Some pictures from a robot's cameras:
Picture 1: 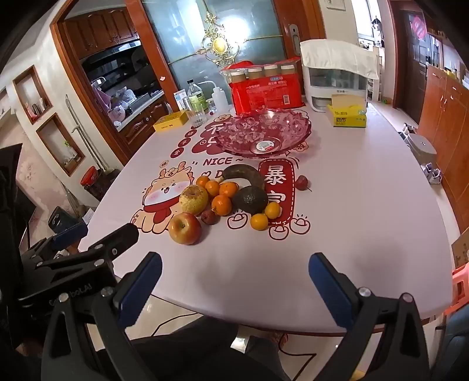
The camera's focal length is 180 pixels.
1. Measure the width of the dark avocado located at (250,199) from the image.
0.069 m
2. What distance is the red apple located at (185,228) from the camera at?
0.344 m
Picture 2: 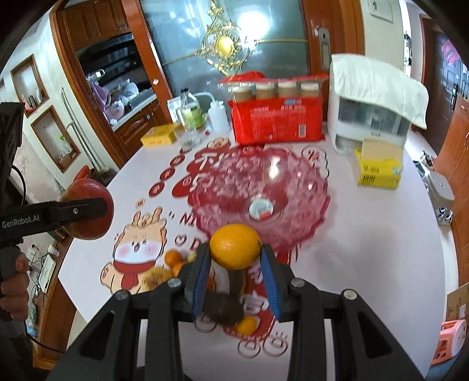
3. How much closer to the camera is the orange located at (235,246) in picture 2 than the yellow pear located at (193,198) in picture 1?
0.272 m
